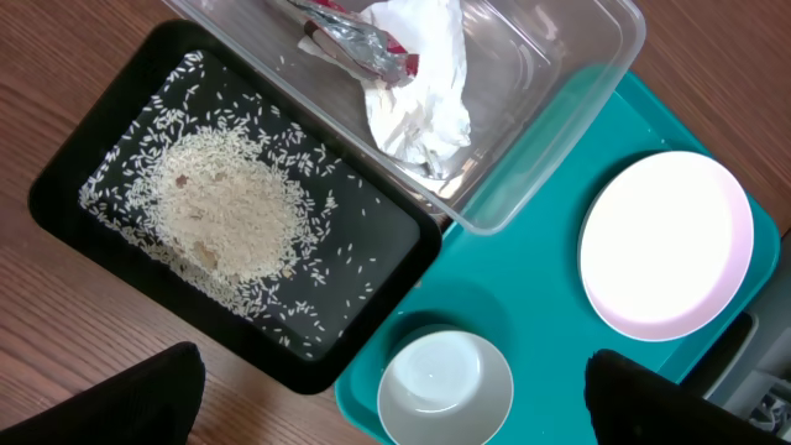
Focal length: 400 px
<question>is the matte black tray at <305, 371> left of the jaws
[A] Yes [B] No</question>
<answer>[A]</answer>
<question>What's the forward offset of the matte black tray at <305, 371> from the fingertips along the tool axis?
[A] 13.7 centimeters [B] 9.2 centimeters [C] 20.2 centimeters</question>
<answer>[C]</answer>
